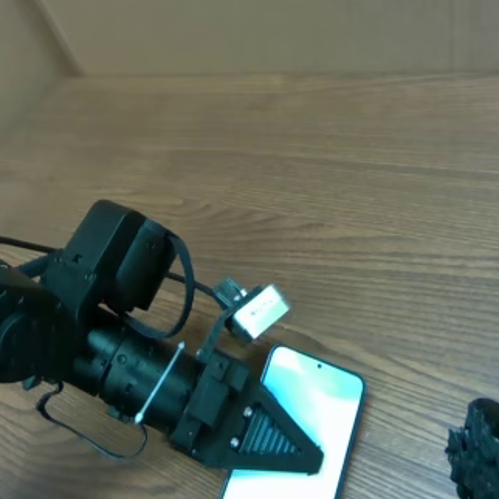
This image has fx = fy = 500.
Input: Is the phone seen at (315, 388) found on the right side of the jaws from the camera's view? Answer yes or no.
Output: yes
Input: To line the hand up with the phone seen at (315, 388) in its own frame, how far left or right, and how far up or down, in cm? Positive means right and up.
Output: (7.0, -18.9)
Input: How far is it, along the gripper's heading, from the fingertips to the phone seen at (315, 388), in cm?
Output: 22.6
